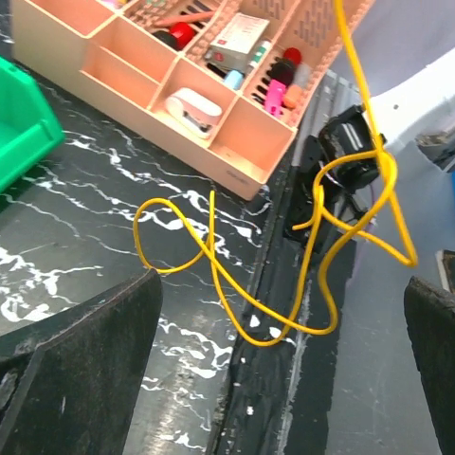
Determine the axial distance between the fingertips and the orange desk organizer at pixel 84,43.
34.5 centimetres
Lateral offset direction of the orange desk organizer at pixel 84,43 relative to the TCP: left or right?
left
